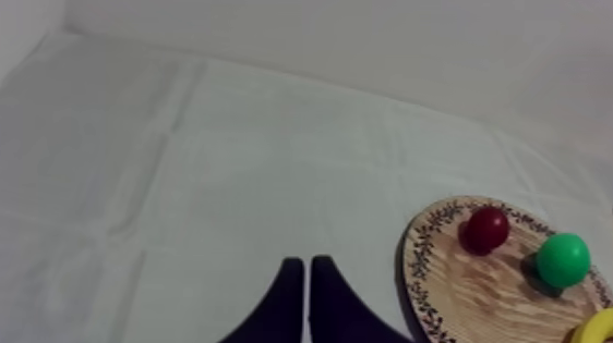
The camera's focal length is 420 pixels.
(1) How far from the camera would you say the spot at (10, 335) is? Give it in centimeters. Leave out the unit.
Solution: 23
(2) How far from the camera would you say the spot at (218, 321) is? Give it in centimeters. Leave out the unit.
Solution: 30
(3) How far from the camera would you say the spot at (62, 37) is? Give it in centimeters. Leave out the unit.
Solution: 59
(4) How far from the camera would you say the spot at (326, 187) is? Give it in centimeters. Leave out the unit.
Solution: 47
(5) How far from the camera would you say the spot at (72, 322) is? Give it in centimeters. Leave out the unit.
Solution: 26
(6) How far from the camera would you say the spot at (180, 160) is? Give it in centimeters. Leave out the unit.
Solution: 43
